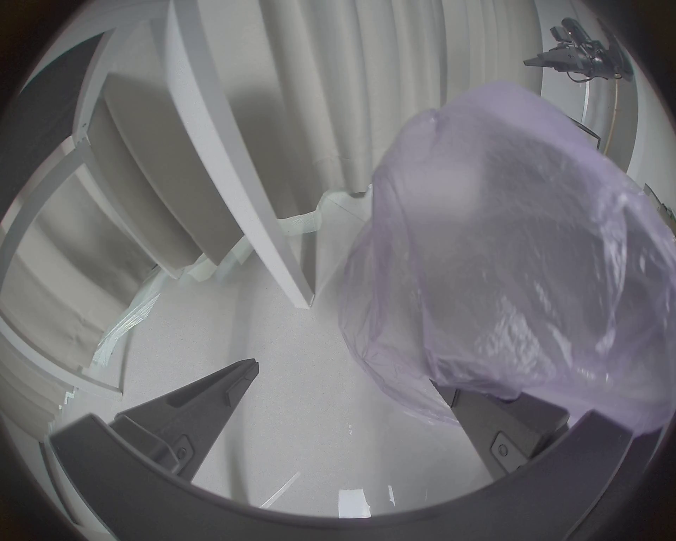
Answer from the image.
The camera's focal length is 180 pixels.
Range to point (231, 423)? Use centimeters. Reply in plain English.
Measured from the camera, point (231, 423) is 18.4 centimeters away.

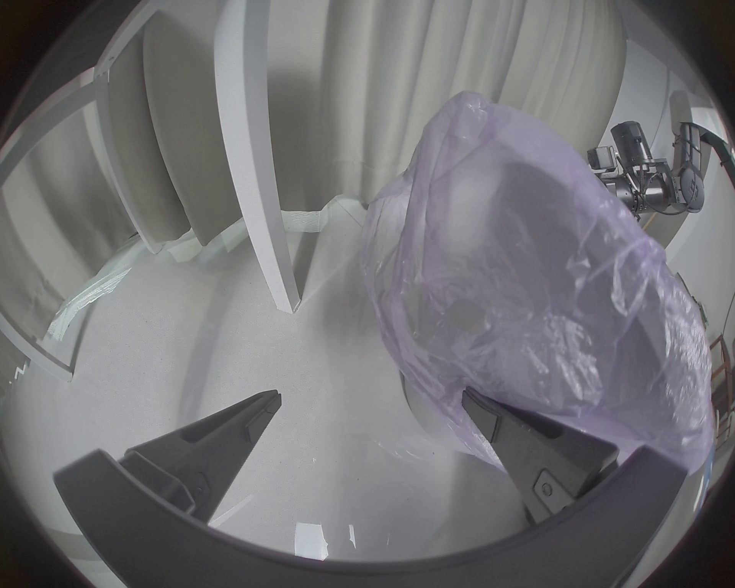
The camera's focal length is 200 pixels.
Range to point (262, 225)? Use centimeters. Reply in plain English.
Measured from the camera, point (262, 225) is 15.0 centimeters away.

